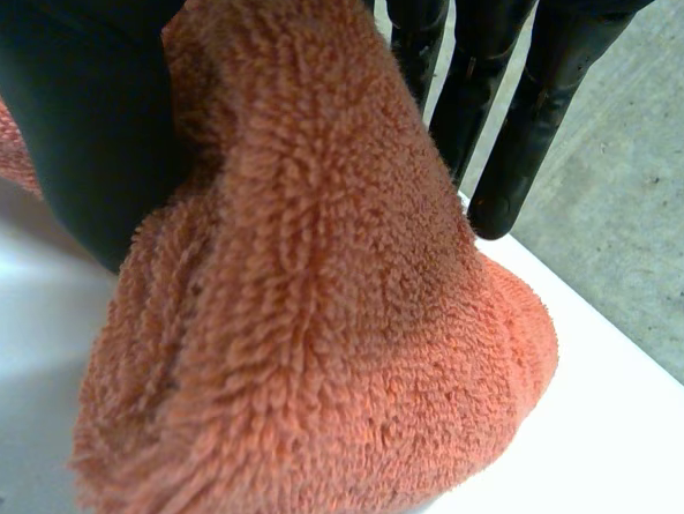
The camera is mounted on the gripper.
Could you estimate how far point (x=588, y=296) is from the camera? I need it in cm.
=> 55.4
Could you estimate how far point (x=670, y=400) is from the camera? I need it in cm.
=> 41.4
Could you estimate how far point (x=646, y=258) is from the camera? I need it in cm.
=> 51.8
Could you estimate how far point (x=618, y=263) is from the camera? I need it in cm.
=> 53.3
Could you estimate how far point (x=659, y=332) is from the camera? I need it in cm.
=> 51.6
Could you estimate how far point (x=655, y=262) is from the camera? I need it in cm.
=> 51.3
